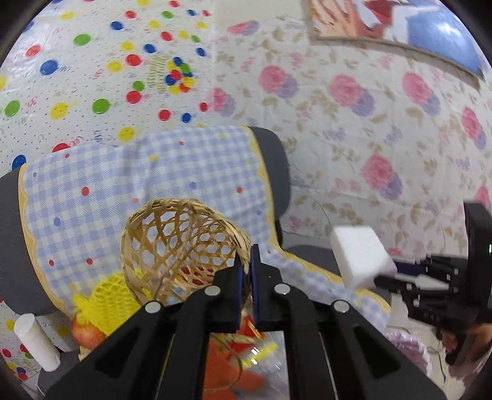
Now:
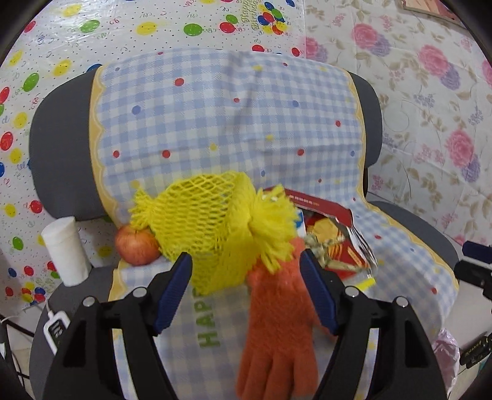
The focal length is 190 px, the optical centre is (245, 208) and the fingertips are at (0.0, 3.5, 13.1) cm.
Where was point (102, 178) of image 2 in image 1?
[46, 283]
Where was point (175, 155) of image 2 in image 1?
[96, 262]
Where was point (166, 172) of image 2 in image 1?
[93, 275]
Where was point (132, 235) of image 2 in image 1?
[84, 328]
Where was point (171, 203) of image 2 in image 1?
[101, 303]
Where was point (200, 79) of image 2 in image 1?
[102, 186]
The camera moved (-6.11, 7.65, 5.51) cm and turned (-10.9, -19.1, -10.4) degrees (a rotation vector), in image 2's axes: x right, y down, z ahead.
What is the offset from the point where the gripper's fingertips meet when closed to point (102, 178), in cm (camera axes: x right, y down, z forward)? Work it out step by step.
In image 1: (46, 283)
Lens distortion: too large to triangulate
Estimated depth ≈ 23.6 cm
Right of the camera ≈ -22.6 cm
Down from the camera ≈ -4.7 cm
From the fingertips = (right, down, depth) - fingertips = (-22.6, -4.7, 23.6) - (0.0, 3.5, 13.1) = (-22.6, -8.2, 10.5) cm
If I closed now, would that point be between the fingertips? no
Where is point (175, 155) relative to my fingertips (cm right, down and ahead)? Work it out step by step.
In image 1: (96, 262)
Lens distortion: too large to triangulate
Estimated depth ≈ 26.0 cm
Right of the camera ≈ -10.4 cm
Down from the camera ≈ -7.8 cm
From the fingertips = (right, down, depth) - fingertips = (-10.4, -7.8, 26.0) - (0.0, 3.5, 13.1) = (-10.4, -11.3, 12.9) cm
If I closed now, would that point be between the fingertips? no
